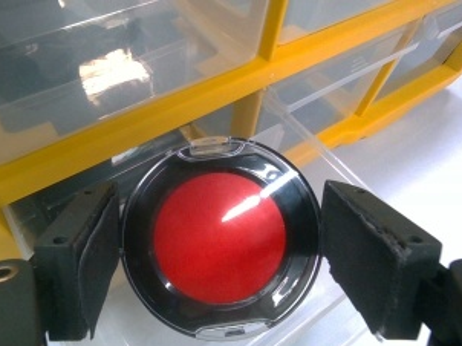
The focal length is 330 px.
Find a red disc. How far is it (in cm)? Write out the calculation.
Pixel: (219, 236)
Endpoints: (172, 191), (264, 283)
Apparent size = √((264 - 172)² + (283 - 191)²) = 130 px
Physical size ≈ 3.4 cm
Distance from the camera = focal length × physical size / apparent size = 330 × 3.4 / 130 = 8.6 cm
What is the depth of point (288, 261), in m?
0.088
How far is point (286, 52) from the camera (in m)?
0.145
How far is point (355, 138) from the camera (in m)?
0.262
